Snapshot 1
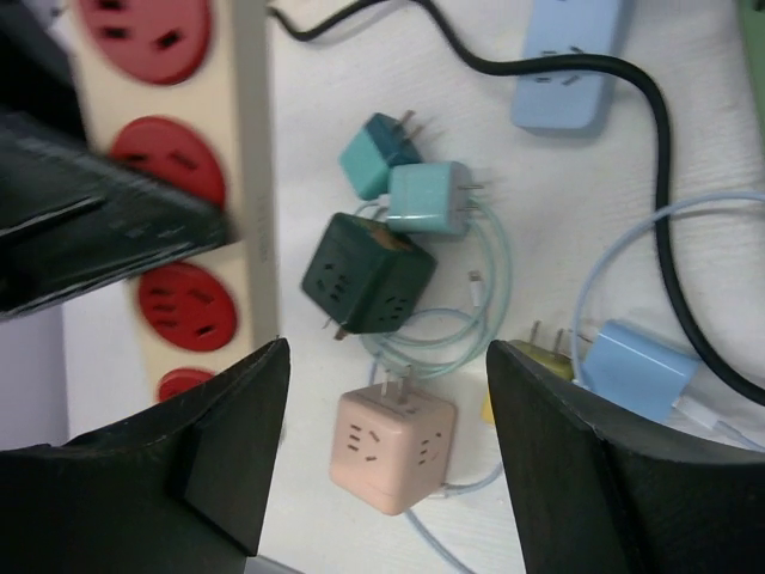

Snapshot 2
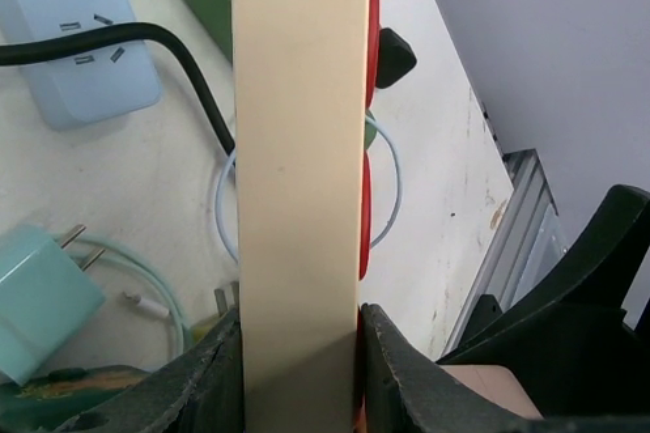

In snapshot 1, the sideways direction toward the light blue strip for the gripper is right.
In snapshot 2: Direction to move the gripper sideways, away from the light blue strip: right.
